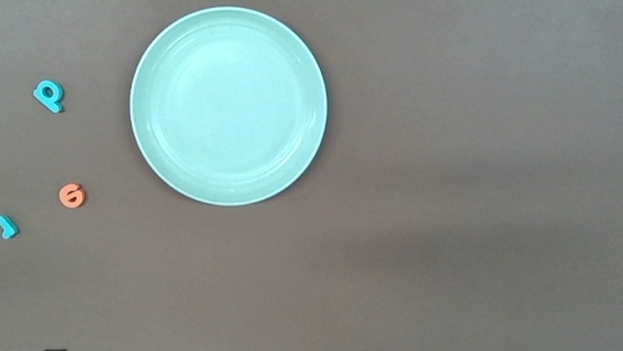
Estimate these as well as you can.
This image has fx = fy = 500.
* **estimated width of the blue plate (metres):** 0.196
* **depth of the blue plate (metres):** 0.515
